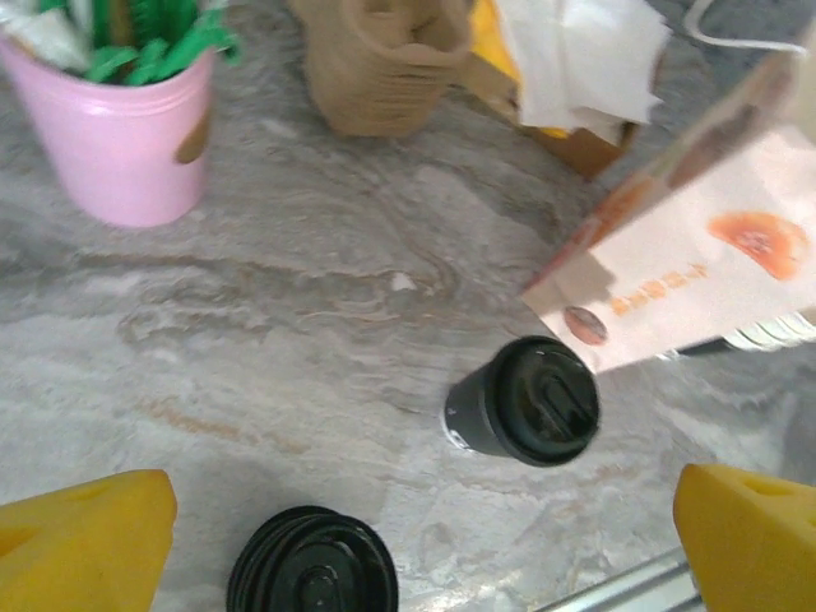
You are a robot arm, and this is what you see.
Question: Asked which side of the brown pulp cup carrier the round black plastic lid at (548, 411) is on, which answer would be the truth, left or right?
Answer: right

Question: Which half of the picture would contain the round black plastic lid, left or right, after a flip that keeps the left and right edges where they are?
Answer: right

